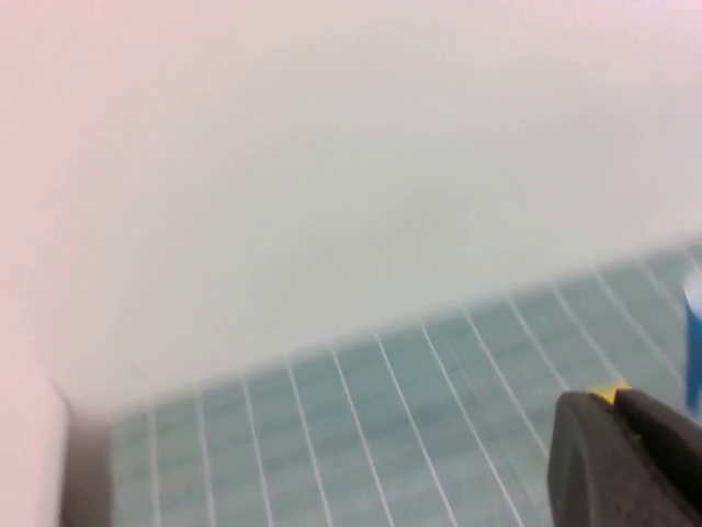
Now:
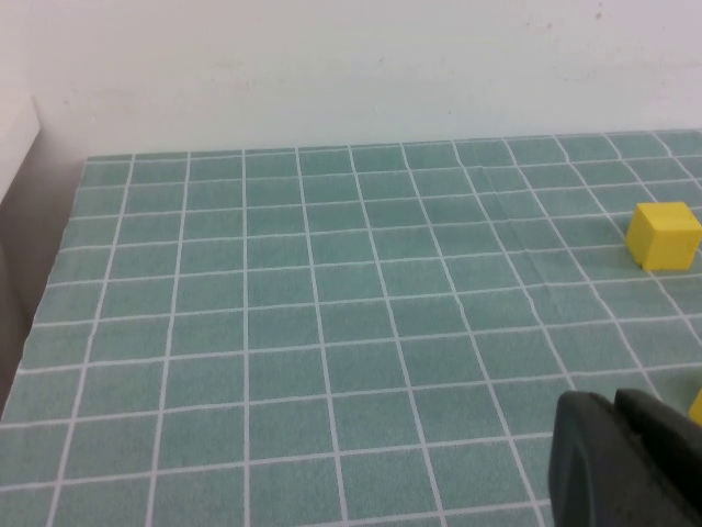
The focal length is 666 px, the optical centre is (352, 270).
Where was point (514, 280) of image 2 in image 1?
[500, 482]
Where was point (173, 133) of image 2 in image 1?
[180, 377]
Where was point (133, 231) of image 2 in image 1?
[168, 497]
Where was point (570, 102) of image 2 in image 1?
[516, 265]
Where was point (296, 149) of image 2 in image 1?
[289, 362]
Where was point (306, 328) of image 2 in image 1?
out of view
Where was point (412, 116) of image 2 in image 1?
[383, 310]
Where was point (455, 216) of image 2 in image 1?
[439, 415]
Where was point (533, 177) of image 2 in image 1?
[498, 349]
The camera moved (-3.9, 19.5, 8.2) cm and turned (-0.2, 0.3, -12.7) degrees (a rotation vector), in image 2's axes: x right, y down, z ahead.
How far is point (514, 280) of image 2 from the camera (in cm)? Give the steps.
In image 1: (500, 482)
Lens distortion: small
With the camera's turn undone = (500, 482) rotated by (0.2, -0.3, 12.7) degrees = (446, 506)
Shift in y = 506 − 280 = 226 px
Pixels from centre = 506 − 270 = 236 px
Depth = (focal length × move down − pixels from centre × move ahead) ÷ shift = (666 × 19.5 − 236 × 8.2) ÷ 226 = (12987 − 1935.2) ÷ 226 = 11051.8 ÷ 226 = 48.9 cm
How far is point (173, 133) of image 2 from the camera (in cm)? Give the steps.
In image 1: (180, 377)
Lens distortion: small
With the camera's turn undone = (180, 377) rotated by (0.2, -0.3, 12.7) degrees = (157, 334)
Shift in y = 334 − 133 = 201 px
Pixels from centre = 334 − 270 = 64 px
Depth = (focal length × move down − pixels from centre × move ahead) ÷ shift = (666 × 19.5 − 64 × 8.2) ÷ 201 = (12987 − 524.8) ÷ 201 = 12462.2 ÷ 201 = 62.0 cm
